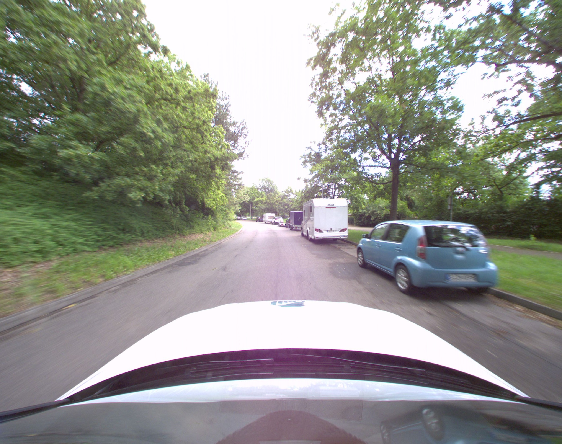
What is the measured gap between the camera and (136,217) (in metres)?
9.24

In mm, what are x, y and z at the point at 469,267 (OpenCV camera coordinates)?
(3489, 872, 3969)

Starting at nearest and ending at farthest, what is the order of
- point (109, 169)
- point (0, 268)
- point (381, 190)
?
point (0, 268) < point (109, 169) < point (381, 190)

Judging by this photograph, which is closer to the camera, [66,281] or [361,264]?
[66,281]

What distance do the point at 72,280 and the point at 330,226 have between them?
1118 centimetres

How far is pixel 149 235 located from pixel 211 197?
620 cm

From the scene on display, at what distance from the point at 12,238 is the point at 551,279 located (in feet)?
37.6

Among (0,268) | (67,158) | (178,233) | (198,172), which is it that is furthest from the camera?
(178,233)

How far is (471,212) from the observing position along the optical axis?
60.8ft

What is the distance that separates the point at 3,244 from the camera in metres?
4.45

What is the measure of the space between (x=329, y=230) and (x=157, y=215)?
9.82m

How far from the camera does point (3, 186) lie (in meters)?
6.25

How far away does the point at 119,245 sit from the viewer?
24.3ft

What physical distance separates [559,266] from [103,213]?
14120mm

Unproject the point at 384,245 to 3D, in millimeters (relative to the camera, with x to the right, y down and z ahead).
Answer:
(2504, 610, 5299)

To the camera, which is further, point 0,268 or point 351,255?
point 351,255

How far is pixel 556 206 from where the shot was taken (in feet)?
46.2

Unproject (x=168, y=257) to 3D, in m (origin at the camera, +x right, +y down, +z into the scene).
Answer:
(-4.37, 1.34, 7.89)

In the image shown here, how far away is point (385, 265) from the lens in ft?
17.2

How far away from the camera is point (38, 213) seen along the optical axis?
550 cm

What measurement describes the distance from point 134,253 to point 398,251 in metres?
7.88

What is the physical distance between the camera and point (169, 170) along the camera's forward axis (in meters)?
7.35

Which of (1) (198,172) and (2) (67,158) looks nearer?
(2) (67,158)
